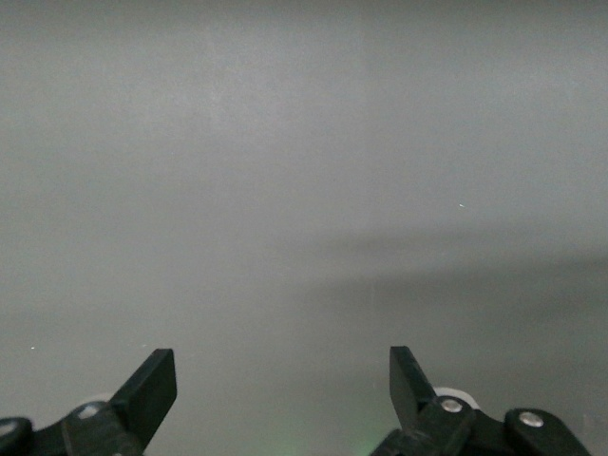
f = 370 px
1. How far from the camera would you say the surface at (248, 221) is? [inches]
21.9in
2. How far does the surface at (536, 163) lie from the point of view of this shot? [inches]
21.0in
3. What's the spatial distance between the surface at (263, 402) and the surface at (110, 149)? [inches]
18.6in
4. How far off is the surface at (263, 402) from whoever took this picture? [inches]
24.6in
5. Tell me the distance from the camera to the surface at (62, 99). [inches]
20.5in
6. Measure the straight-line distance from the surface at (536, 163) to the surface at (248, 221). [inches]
17.0in
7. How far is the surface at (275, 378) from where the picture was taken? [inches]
24.2in
